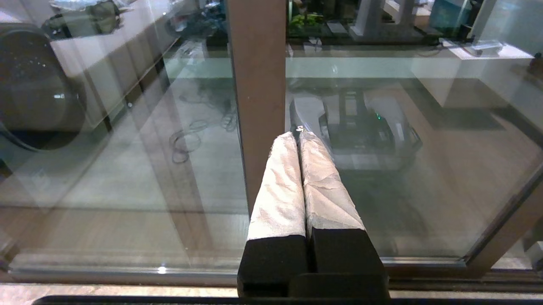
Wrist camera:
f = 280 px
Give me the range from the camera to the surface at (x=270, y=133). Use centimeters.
29.8
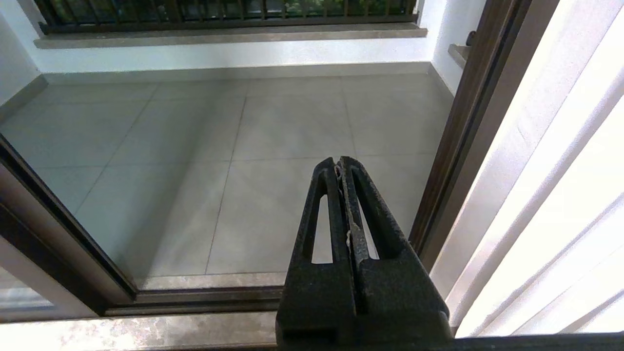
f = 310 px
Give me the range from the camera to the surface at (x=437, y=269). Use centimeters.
115.5
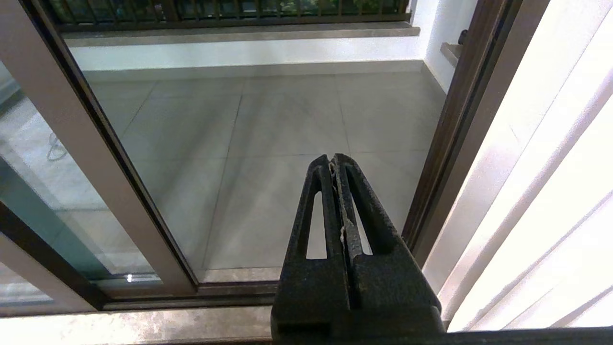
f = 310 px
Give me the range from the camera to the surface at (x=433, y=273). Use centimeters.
112.6
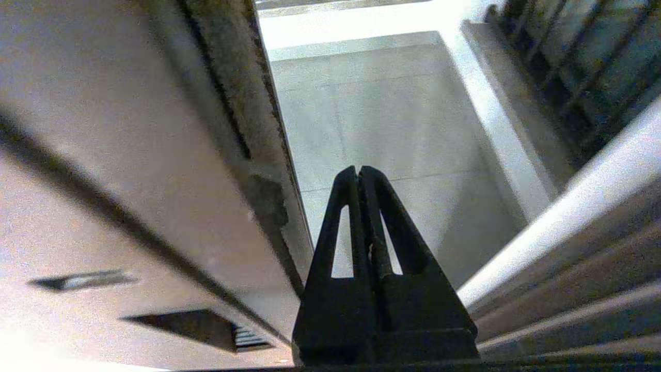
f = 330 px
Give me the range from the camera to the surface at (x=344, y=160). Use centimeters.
143.3
